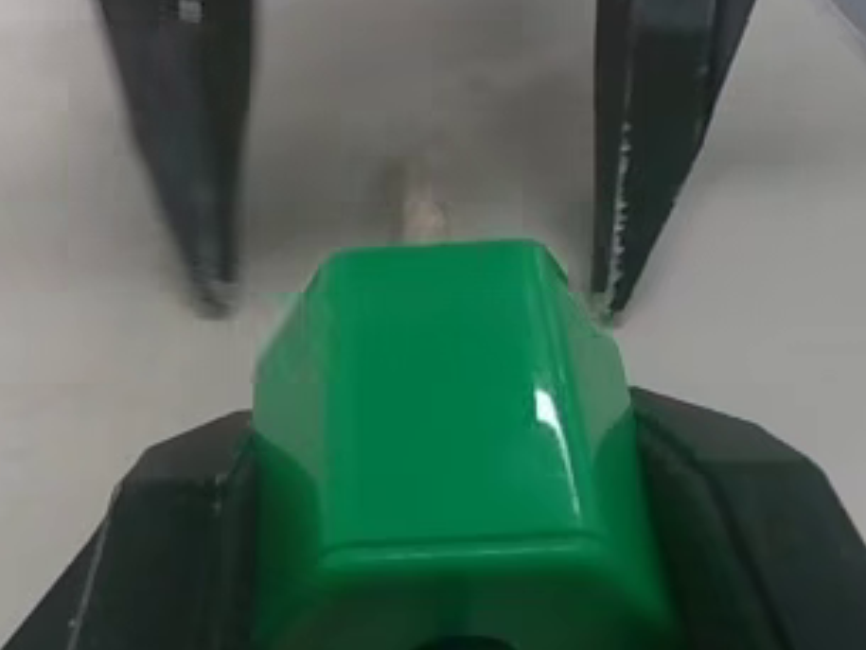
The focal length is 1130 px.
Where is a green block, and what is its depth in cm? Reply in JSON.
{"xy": [455, 483], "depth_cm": 7.5}
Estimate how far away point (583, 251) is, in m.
0.123
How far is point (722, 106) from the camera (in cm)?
13.6
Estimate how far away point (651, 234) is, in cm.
11.2
